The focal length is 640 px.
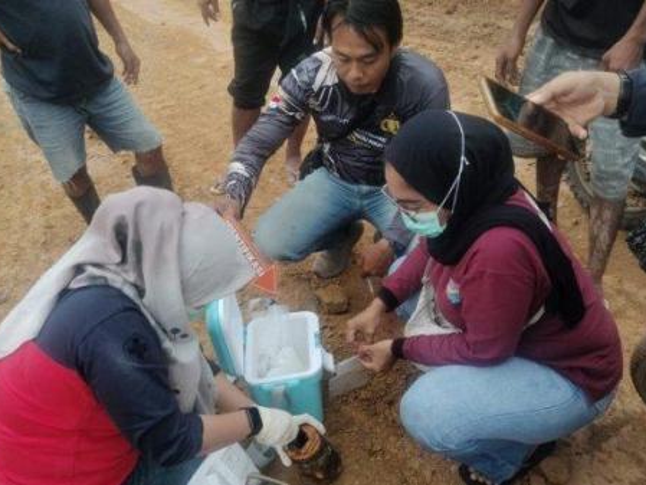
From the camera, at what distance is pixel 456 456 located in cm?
208

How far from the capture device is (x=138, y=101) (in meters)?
5.06

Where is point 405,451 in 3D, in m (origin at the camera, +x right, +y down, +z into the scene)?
(0.32, 0.81, 2.48)

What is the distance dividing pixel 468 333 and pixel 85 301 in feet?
3.56

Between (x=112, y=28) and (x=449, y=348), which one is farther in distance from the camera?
(x=112, y=28)

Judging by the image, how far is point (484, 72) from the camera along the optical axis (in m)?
4.87

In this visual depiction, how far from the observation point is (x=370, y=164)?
111 inches

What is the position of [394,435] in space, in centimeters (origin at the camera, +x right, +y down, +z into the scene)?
(28, 76, 254)

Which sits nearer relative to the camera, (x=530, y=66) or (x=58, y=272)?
(x=58, y=272)

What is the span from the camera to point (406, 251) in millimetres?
2666

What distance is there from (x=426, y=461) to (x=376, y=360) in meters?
0.53

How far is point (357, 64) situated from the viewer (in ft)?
7.96

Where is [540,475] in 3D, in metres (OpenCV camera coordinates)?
(0.80, 0.85, 2.35)

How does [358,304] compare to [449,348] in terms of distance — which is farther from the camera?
[358,304]

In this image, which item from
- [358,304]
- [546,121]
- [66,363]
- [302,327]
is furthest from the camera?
[358,304]

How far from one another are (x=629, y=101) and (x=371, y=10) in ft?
3.21

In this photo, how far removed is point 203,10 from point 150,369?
9.20 ft

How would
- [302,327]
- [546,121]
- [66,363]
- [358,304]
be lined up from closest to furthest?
[66,363]
[546,121]
[302,327]
[358,304]

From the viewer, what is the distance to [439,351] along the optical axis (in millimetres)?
2026

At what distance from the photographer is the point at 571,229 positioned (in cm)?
352

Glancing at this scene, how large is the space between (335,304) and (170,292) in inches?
61.9

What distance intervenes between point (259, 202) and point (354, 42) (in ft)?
5.34

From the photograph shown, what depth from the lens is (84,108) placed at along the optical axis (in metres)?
3.06
